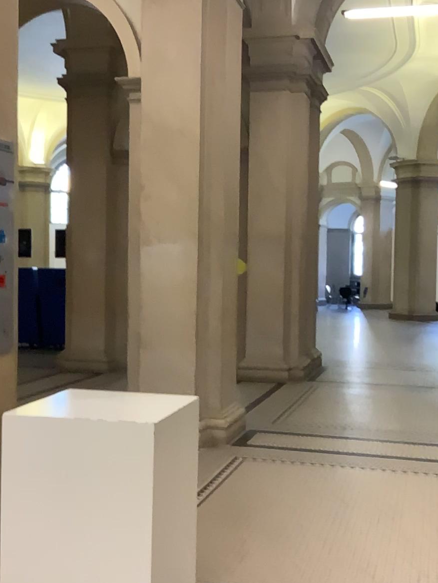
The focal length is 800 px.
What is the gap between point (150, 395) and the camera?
10.0 feet

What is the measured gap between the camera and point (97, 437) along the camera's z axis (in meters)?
2.92

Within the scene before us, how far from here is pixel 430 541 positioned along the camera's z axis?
449cm

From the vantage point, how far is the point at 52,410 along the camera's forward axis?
299 centimetres

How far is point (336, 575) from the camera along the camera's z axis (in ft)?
13.2

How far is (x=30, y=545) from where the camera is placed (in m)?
3.02

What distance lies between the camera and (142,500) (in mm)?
2873
